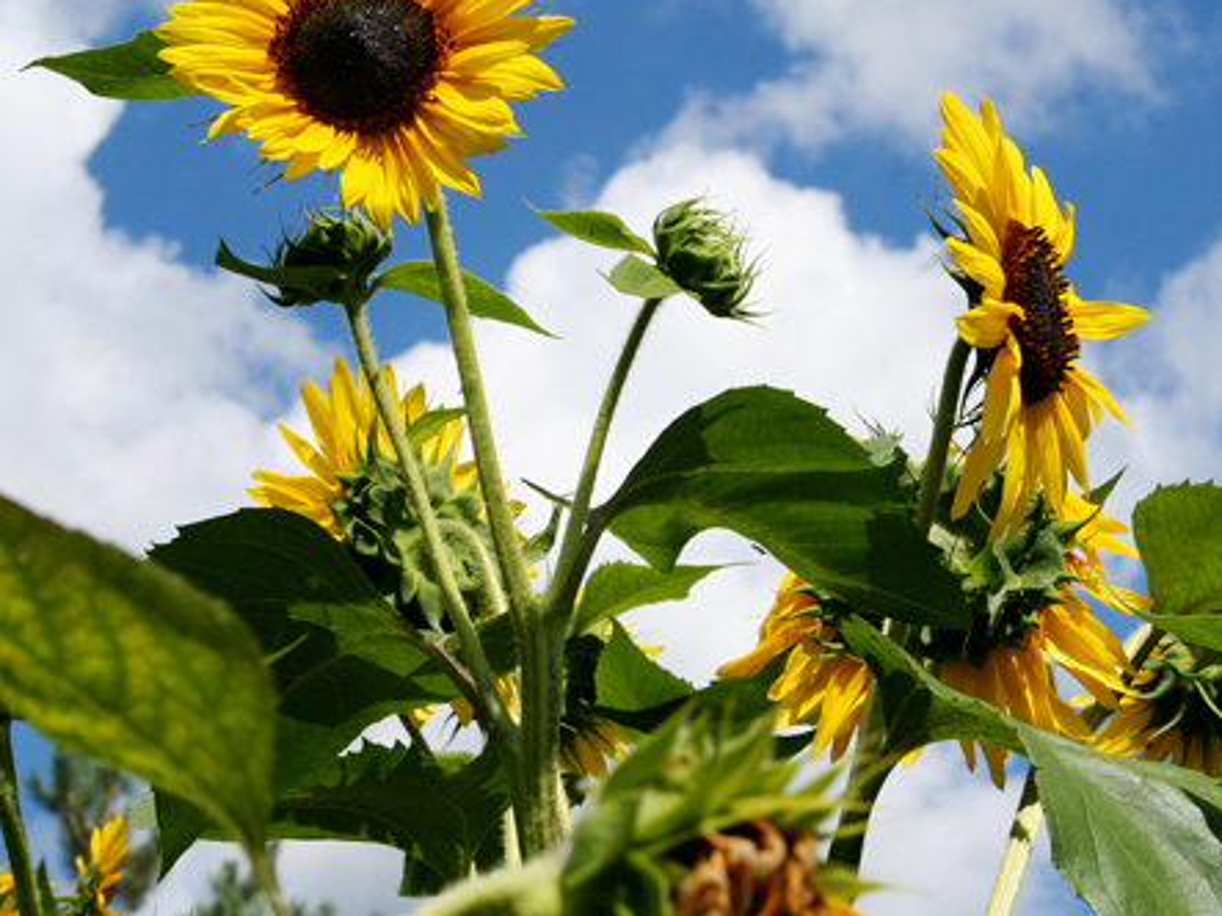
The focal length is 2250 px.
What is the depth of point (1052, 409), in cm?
93.7
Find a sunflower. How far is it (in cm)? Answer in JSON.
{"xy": [1024, 318], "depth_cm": 90.4}
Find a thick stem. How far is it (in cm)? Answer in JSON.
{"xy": [508, 555], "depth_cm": 75.2}
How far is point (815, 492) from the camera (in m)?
0.80
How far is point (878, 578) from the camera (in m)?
0.80
